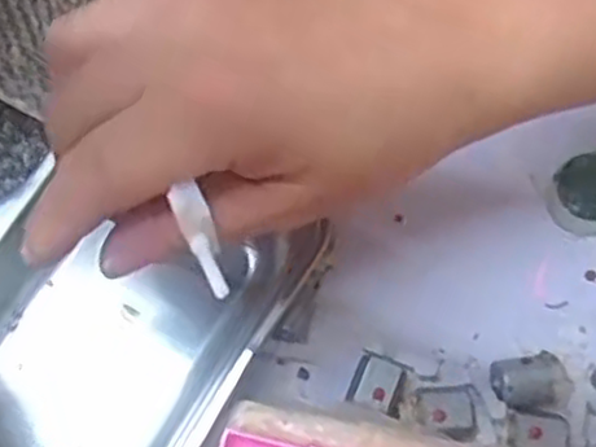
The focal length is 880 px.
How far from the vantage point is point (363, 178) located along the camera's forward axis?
9.00 inches

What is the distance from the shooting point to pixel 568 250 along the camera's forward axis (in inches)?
14.65

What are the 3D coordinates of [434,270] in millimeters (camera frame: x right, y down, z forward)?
(57, 20, 368)

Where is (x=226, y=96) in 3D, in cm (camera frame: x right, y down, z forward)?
(-1.8, -3.1, 21.3)

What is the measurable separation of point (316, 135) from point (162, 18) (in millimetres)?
50

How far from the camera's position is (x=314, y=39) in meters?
0.222

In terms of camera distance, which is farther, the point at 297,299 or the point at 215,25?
the point at 297,299

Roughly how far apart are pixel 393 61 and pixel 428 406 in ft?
0.524

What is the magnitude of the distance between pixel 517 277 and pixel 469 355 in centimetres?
4.0

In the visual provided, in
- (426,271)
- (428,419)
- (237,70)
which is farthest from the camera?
(426,271)

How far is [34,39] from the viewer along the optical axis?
34.6cm

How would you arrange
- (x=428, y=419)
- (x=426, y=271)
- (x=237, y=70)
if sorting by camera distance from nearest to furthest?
(x=237, y=70)
(x=428, y=419)
(x=426, y=271)

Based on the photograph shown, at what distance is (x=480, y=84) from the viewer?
9.13 inches

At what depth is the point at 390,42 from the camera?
22.9cm

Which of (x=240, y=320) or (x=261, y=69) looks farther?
(x=240, y=320)

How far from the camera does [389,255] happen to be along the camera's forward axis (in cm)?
36.8

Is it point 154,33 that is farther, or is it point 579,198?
point 579,198

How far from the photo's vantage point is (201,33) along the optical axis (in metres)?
0.218

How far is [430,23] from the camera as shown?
23.4 cm

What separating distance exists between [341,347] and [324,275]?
30 millimetres

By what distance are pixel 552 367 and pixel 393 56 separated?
0.169m

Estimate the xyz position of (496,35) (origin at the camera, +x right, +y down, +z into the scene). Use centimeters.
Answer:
(5.3, -5.0, 23.4)

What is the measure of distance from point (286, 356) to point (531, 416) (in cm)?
9.8
